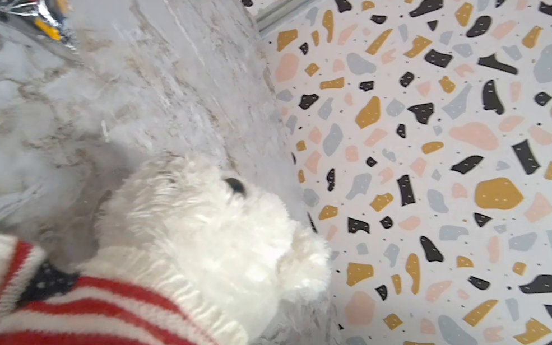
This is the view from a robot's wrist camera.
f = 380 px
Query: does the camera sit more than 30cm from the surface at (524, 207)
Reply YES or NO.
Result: YES.
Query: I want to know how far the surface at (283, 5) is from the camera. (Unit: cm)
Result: 86.3cm.
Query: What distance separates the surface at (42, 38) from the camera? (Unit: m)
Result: 0.240m.
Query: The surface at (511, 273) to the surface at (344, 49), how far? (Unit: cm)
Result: 48.8cm.
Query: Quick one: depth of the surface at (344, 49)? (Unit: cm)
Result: 83.8cm.
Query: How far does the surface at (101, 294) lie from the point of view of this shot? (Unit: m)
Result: 0.125m.
